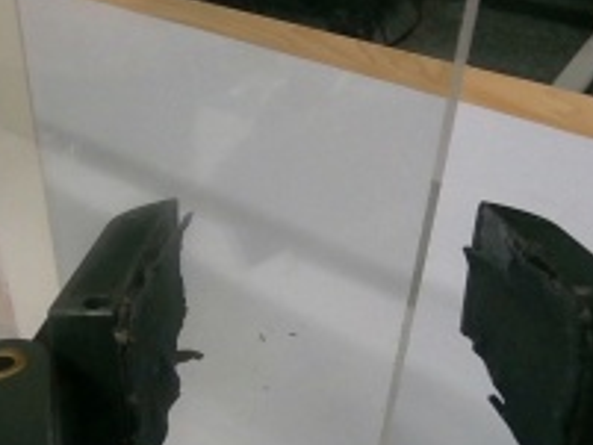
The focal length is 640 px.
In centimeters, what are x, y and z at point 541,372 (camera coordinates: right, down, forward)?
(3.0, 1.9, 8.1)

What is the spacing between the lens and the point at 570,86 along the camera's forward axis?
1.485m

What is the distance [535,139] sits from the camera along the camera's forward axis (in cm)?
35.7

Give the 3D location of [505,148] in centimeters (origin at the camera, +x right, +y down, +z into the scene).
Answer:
(11.2, -4.0, 35.3)

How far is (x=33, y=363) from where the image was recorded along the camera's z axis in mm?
64

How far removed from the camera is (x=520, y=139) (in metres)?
0.358

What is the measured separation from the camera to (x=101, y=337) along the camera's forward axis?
67mm

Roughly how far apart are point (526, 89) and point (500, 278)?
0.365m

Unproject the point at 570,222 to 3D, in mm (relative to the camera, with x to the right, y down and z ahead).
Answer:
(129, 0, 309)

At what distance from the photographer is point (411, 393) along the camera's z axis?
0.246 meters

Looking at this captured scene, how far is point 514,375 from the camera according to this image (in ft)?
0.289

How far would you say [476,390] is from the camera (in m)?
0.246

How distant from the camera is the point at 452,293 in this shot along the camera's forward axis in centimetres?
28.0
